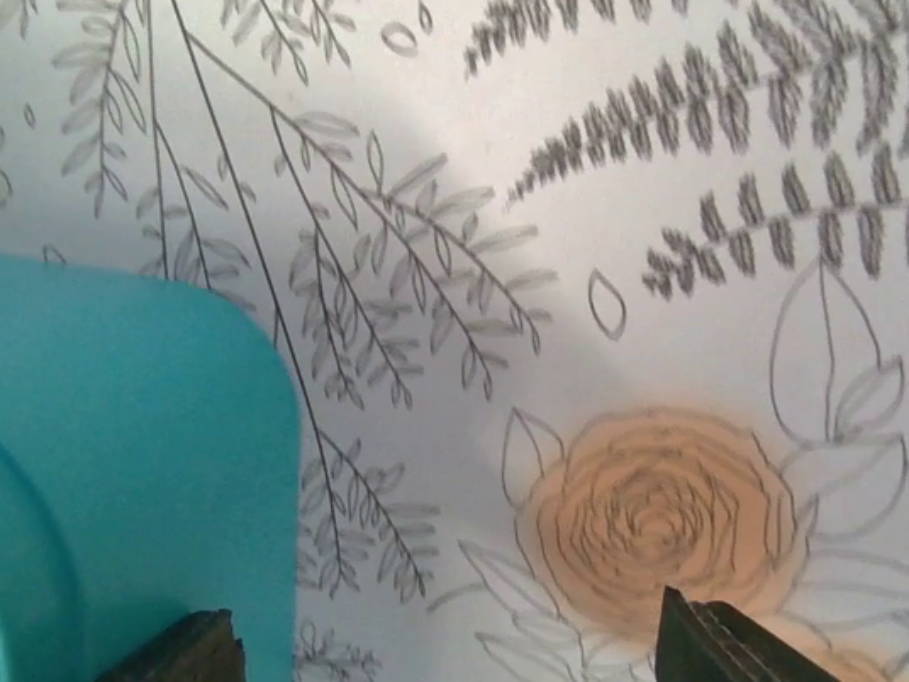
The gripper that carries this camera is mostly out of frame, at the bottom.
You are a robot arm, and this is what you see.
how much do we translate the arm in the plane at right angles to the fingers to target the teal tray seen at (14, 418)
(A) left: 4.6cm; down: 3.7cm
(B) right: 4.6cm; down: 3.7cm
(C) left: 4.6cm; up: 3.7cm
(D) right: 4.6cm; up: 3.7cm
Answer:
(C)
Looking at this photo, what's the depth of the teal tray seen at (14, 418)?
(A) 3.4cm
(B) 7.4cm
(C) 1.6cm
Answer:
(B)
